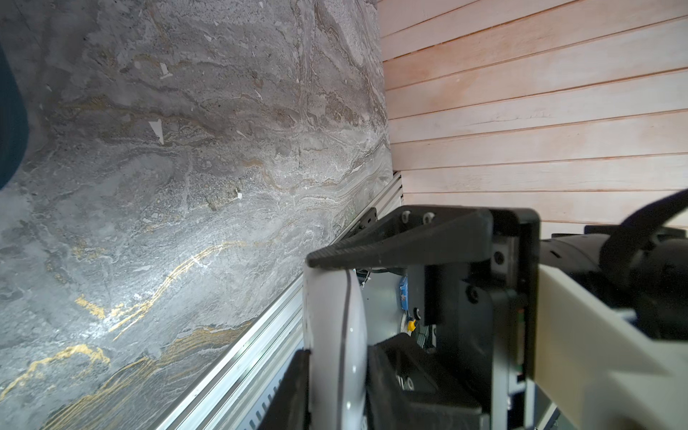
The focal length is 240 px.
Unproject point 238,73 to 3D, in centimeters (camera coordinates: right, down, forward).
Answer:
(-11.0, -15.1, 26.6)

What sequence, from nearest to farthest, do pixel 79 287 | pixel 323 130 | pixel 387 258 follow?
pixel 387 258 → pixel 79 287 → pixel 323 130

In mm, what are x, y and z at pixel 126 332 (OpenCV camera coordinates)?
(-173, 86, 196)

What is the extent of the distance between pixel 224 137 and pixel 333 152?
206mm

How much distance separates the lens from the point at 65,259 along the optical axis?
16.6 cm

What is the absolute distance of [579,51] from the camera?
0.46 m

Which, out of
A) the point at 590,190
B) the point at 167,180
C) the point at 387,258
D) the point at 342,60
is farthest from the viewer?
the point at 590,190

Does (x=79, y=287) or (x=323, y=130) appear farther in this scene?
(x=323, y=130)

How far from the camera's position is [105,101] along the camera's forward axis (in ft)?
0.59

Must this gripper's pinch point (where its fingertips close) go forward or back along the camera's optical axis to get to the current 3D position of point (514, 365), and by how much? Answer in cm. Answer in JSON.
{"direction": "forward", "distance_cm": 1.7}

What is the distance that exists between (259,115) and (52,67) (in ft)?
0.55

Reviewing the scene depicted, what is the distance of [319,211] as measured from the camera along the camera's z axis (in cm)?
40.4

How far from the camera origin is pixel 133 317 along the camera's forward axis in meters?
0.20

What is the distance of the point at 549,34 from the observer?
468 mm

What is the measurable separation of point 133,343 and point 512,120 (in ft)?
2.42

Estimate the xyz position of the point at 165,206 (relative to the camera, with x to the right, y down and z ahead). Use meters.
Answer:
(-0.154, -0.012, 0.215)

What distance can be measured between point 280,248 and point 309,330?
0.25m

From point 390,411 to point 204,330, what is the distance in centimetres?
25.0

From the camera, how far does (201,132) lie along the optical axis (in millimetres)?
237

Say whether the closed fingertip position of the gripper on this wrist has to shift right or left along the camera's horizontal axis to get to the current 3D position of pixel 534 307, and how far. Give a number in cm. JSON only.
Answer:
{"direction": "right", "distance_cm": 9.1}

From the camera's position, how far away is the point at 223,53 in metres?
0.25

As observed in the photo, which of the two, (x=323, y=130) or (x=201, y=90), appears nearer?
(x=201, y=90)

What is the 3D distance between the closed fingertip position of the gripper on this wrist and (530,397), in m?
0.10

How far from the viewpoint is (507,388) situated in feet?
0.37

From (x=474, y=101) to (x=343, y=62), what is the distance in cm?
34.2

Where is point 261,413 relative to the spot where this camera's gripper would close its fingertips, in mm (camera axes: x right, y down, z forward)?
(-102, 192, 227)

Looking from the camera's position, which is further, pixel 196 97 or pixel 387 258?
pixel 196 97
